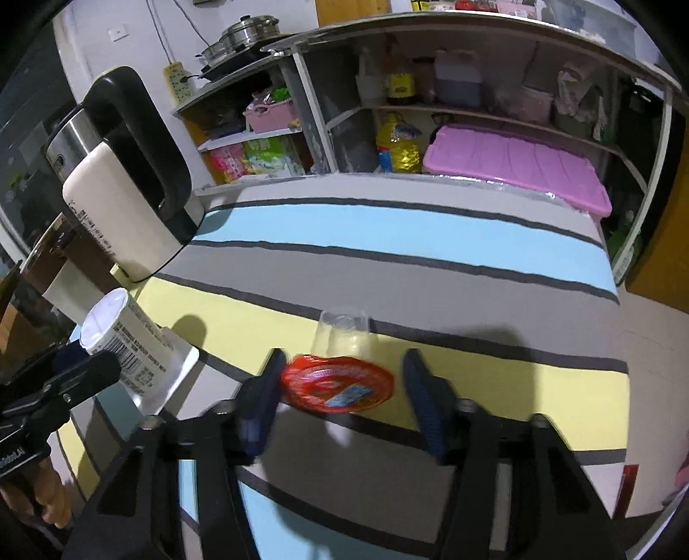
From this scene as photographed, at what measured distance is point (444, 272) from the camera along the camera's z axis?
0.500 ft

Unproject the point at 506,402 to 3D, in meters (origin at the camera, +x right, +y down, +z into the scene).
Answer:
(0.077, 0.053, 0.100)

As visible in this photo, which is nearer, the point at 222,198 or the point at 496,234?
the point at 496,234

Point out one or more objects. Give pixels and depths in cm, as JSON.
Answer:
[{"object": "red lid", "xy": [338, 381], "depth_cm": 10.0}, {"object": "pink storage box", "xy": [513, 168], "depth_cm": 50.9}]

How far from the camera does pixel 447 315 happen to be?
13.6 centimetres

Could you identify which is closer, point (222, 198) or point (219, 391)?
point (219, 391)

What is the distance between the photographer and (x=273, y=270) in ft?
0.625

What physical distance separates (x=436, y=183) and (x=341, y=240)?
0.323ft

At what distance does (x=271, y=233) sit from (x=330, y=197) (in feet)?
0.195

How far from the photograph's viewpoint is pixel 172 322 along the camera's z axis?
0.188 metres

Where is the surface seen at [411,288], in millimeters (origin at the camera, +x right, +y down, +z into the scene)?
(40, -1, 151)

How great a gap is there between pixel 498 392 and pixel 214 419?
0.120 metres

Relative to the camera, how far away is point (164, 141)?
0.518 ft

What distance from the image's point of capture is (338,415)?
4.69 inches

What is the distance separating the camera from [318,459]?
0.108 m

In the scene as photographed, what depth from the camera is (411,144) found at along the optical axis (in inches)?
35.95

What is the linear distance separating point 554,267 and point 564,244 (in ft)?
0.093
